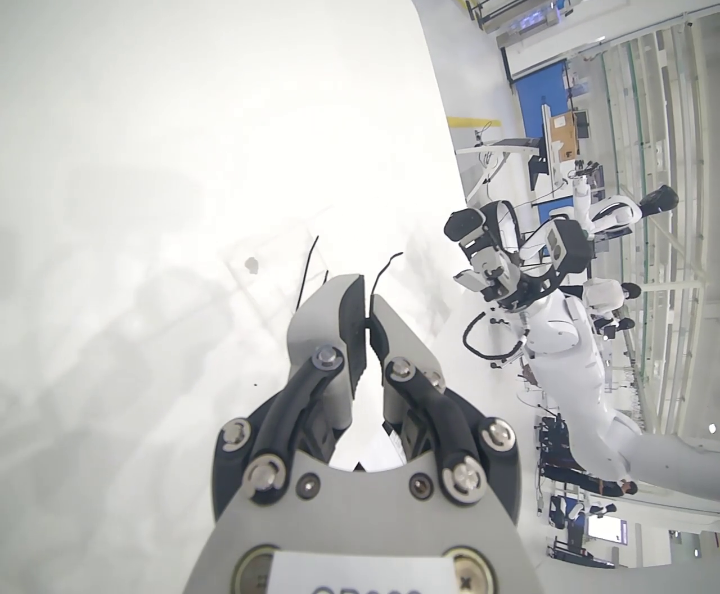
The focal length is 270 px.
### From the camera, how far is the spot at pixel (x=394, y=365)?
86 millimetres

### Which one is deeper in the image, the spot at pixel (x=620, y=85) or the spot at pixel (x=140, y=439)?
the spot at pixel (x=620, y=85)

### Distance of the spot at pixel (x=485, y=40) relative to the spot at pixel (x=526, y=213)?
2760 millimetres

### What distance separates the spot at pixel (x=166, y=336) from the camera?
166 millimetres

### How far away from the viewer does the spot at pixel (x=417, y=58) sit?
494 millimetres

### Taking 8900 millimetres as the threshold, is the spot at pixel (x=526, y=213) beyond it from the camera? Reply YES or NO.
NO

